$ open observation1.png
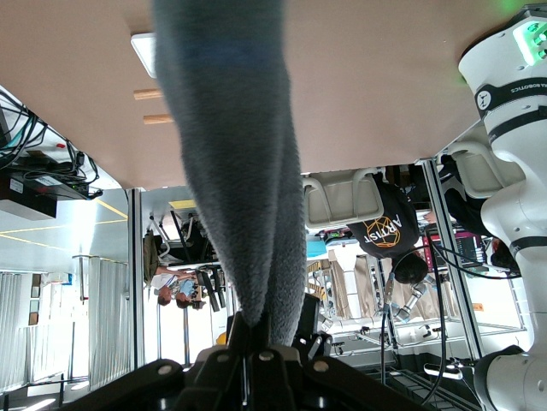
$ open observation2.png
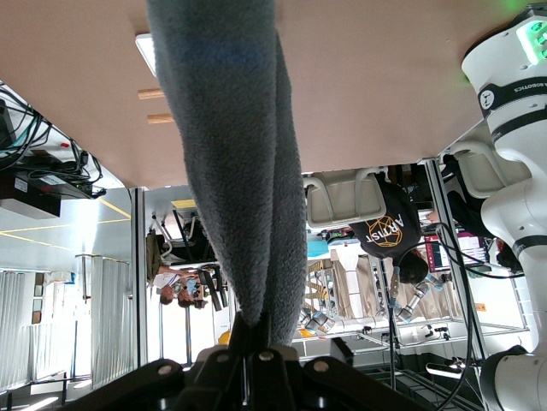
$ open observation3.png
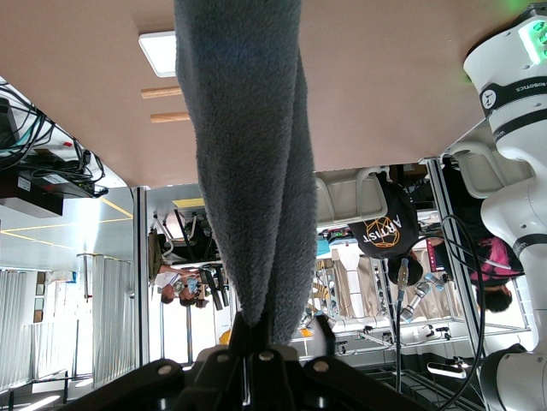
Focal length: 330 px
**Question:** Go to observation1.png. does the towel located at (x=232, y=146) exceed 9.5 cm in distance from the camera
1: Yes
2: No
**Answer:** 1

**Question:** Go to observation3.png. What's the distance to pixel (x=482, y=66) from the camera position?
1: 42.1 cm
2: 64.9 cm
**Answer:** 2

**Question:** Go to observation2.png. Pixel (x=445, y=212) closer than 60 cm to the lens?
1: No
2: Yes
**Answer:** 1

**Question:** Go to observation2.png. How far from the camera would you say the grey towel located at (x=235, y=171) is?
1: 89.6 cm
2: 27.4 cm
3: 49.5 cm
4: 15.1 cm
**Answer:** 4

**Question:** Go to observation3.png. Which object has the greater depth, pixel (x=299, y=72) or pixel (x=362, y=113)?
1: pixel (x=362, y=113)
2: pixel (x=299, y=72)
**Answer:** 1

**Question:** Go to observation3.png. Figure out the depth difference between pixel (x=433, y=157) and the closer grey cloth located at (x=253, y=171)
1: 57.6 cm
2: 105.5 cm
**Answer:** 2

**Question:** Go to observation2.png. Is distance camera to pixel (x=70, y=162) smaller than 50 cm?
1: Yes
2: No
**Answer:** 2

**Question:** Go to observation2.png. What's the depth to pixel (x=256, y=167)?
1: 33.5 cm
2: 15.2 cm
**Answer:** 2

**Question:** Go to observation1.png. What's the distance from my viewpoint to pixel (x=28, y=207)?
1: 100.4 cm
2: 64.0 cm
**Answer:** 1

